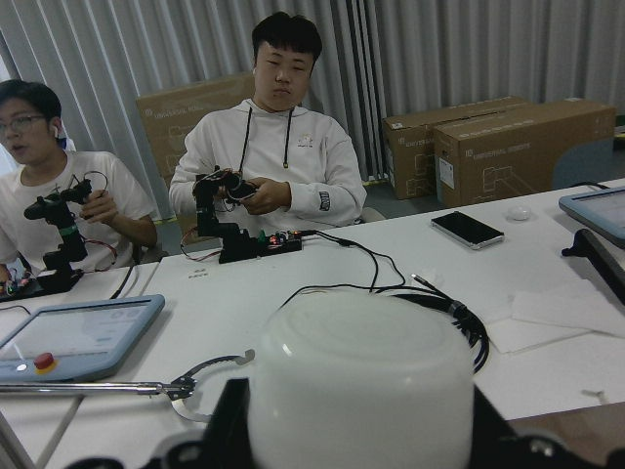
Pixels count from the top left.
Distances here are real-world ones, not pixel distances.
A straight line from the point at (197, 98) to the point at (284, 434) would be 2.787 m long.
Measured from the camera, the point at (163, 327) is 0.865 m away.
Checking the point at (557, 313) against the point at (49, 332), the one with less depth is the point at (557, 313).
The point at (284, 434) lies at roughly 0.106 m from the camera.
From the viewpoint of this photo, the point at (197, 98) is 2.672 m away.
